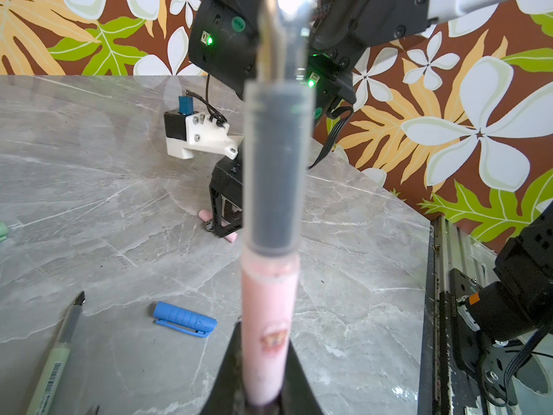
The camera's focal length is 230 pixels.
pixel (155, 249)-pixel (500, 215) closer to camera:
Pixel (155, 249).
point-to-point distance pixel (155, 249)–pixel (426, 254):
19.2 inches.
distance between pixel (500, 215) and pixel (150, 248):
28.6 inches.
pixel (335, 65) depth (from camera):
6.9 inches.
